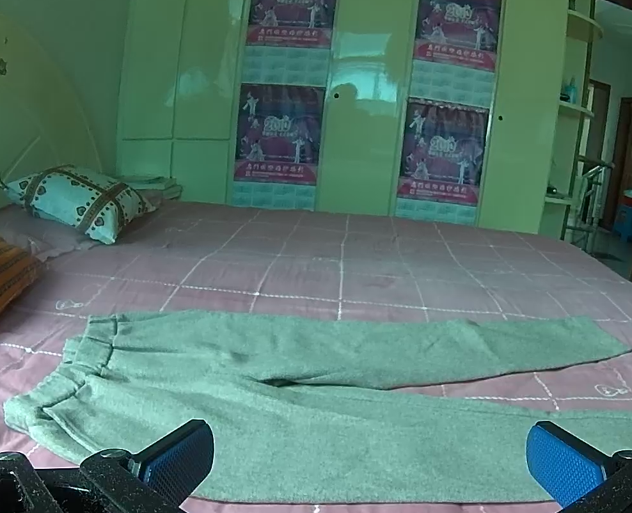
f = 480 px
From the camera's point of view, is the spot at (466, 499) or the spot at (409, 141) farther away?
the spot at (409, 141)
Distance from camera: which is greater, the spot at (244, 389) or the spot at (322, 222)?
the spot at (322, 222)
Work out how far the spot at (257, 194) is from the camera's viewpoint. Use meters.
2.21 m
